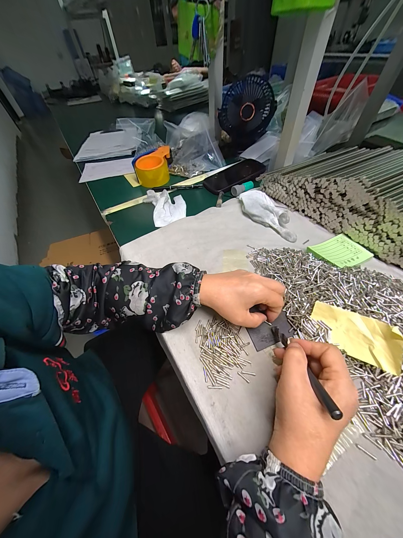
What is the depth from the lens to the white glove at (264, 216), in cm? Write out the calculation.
Edge pixels: (239, 195), (296, 240)
True span across the line of sight ≈ 16.1 cm
Apparent span = √((296 − 239)² + (240 − 195)²) = 73 px
Focal length ≈ 190 px
Depth = focal length × true span / apparent span = 190 × 16.1 / 73 = 41.9 cm
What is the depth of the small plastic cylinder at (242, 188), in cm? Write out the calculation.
Edge pixels: (231, 193), (253, 182)
True span across the line of sight ≈ 6.5 cm
Apparent span = √((253 − 231)² + (193 − 182)²) = 25 px
Depth = focal length × true span / apparent span = 190 × 6.5 / 25 = 49.4 cm
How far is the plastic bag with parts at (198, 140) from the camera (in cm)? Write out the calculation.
Edge pixels: (188, 114), (207, 172)
True span across the line of sight ≈ 19.5 cm
Apparent span = √((207 − 188)² + (172 − 114)²) = 61 px
Depth = focal length × true span / apparent span = 190 × 19.5 / 61 = 60.7 cm
